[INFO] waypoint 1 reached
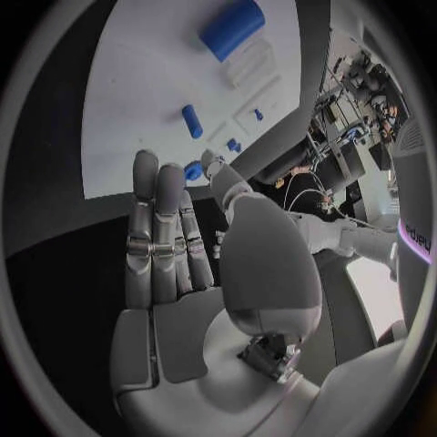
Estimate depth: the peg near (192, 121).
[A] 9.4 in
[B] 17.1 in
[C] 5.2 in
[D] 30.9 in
C
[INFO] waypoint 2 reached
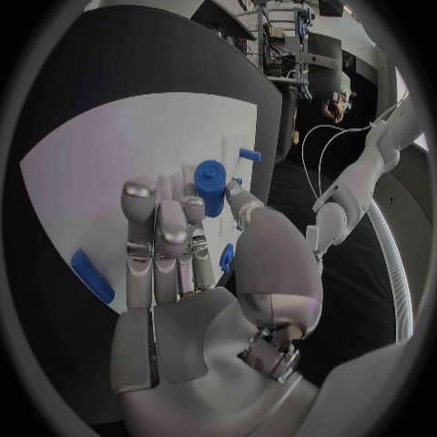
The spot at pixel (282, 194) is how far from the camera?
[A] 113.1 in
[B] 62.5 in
B
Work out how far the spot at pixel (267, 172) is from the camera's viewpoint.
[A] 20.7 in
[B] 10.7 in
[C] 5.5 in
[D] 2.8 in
A
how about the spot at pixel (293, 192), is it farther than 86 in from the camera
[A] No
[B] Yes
A
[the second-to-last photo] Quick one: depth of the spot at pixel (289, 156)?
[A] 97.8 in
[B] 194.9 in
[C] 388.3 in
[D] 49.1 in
D
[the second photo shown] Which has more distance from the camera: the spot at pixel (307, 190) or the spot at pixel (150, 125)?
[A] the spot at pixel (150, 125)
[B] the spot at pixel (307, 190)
B
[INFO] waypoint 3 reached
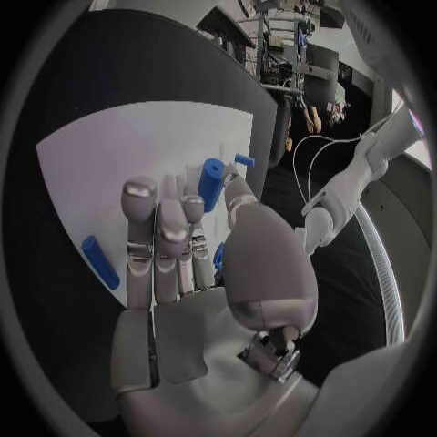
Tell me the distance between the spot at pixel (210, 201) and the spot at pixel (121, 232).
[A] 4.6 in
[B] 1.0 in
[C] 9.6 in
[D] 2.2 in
A
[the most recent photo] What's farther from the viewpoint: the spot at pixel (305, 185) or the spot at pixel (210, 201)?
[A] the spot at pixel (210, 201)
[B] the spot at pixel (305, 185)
B
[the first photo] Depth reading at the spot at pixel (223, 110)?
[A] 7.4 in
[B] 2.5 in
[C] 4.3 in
A
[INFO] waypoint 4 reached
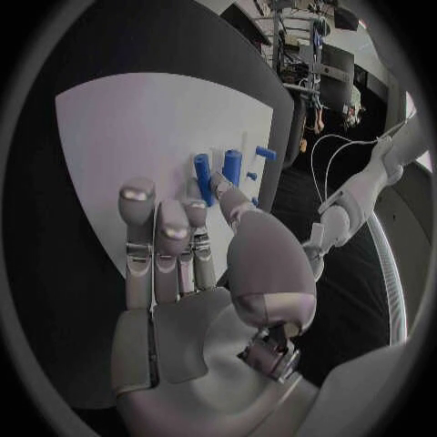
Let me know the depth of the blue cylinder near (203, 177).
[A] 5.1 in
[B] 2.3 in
A
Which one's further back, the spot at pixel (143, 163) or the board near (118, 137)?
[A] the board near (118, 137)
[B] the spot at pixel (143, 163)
B
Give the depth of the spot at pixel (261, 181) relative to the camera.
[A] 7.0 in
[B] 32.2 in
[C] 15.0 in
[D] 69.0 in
C
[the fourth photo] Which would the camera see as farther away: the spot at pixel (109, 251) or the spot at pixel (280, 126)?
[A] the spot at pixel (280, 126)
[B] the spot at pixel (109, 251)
A
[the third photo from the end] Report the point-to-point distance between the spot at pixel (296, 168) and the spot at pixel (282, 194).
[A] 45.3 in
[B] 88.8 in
A
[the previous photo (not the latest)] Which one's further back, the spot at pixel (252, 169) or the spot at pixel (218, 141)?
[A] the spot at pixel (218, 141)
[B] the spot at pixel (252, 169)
B
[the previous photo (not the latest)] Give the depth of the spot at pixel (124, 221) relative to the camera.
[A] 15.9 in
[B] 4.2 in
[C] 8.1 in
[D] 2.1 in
B
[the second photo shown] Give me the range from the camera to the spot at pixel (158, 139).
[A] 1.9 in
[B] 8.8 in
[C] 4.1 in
C
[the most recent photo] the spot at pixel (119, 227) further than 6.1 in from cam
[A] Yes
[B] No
B
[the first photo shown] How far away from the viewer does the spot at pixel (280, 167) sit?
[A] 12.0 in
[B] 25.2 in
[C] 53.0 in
C
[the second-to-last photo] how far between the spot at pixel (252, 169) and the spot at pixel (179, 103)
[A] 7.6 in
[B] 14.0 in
B
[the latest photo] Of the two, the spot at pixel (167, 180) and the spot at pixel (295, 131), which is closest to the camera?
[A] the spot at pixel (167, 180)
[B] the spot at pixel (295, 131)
A
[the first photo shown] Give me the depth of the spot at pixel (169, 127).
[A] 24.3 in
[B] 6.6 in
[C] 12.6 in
B
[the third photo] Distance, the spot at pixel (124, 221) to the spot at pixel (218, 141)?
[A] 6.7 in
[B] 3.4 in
A
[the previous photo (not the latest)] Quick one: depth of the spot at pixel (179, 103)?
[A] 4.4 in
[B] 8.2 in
A
